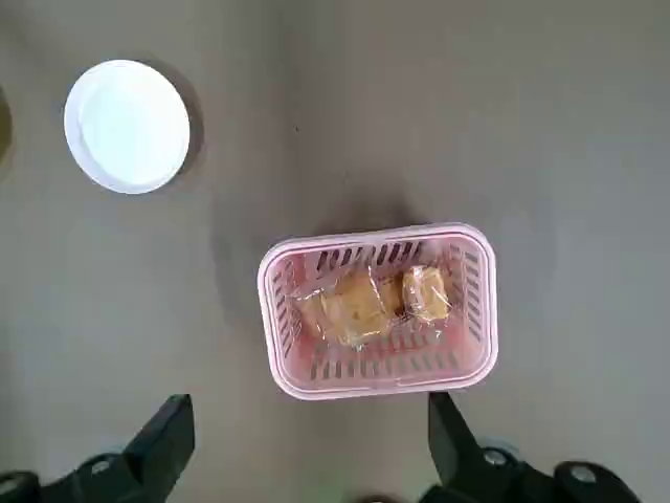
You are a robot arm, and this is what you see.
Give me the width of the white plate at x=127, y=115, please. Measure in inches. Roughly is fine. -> To fit around the white plate at x=127, y=115, the fingers should spread 7 in.
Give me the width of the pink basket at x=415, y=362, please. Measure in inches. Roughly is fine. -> To fit around the pink basket at x=415, y=362, the fingers should spread 7 in.
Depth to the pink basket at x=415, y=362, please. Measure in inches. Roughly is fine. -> From where the picture was taken, the pink basket at x=415, y=362 is about 20 in away.
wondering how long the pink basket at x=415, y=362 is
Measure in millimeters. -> Taking its longest dimension, the pink basket at x=415, y=362 measures about 270 mm.
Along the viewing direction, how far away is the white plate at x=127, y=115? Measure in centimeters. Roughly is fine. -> From the lens, the white plate at x=127, y=115 is about 59 cm away.
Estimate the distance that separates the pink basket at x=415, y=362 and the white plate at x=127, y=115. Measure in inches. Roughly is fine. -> The pink basket at x=415, y=362 and the white plate at x=127, y=115 are 21 in apart.
